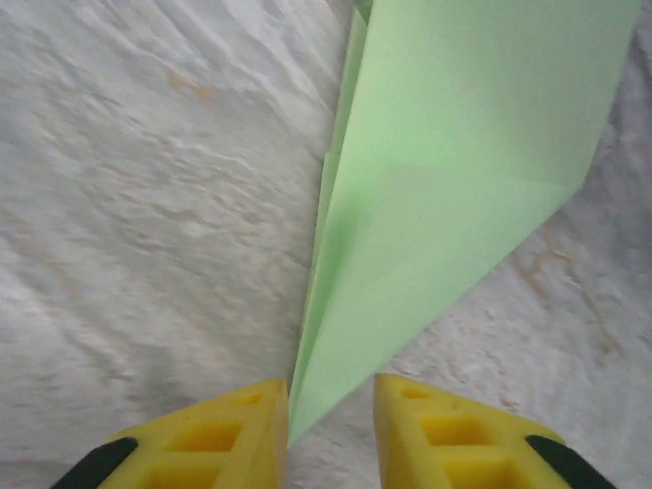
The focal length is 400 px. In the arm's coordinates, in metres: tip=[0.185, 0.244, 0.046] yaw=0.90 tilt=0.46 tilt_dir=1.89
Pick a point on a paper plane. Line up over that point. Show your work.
Paper plane: pixel (458, 183)
Spot straight below the gripper: (305, 354)
Gap right in the image ~ 0.052 m
Gap up in the image ~ 0.052 m
Image right, in the arm's axes = (cos(yaw), sin(yaw)) = (cos(0.90), sin(0.90)) = (0.622, 0.783)
Image up, in the arm's axes = (-sin(yaw), cos(yaw)) = (-0.783, 0.622)
Move = gap right * image right + gap up * image up = 0.052 * (0.622, 0.783) + 0.052 * (-0.783, 0.622) = (-0.008, 0.073) m
Goal = tip + move = (0.185, 0.244) + (-0.008, 0.073) = (0.177, 0.317) m
Length of the move = sqrt((-0.008)**2 + 0.073**2) = 0.073 m
Lined up before moving (within 0.02 m)? 0.073 >= 0.02, so no
